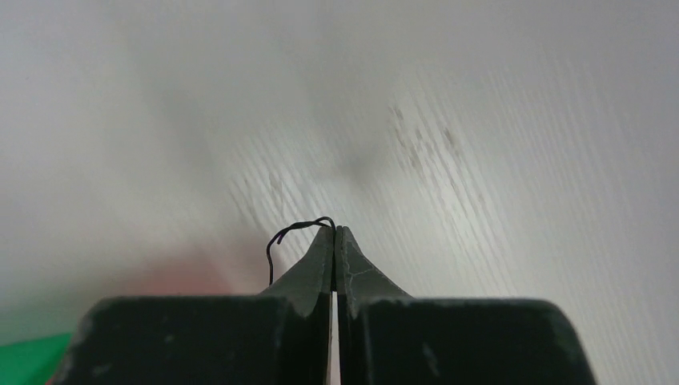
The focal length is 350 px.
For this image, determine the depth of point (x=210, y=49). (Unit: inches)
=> Roughly 6.4 inches.
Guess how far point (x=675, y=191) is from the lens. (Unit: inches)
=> Close to 6.6 inches.
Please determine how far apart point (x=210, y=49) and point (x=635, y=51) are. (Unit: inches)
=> About 7.4 inches, straight-line.
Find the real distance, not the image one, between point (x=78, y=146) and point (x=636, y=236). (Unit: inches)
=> roughly 11.8 inches
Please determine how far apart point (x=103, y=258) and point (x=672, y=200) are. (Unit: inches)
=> Around 12.4 inches.
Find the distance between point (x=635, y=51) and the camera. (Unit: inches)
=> About 5.8 inches from the camera.
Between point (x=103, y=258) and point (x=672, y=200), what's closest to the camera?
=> Should be point (x=672, y=200).
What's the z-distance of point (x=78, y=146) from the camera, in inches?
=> Close to 7.3 inches.
